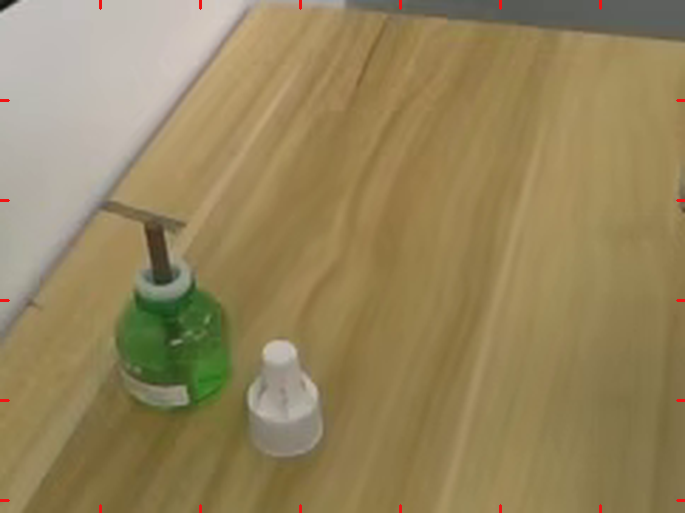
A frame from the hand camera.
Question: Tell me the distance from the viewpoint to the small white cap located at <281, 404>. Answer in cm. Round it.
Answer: 40

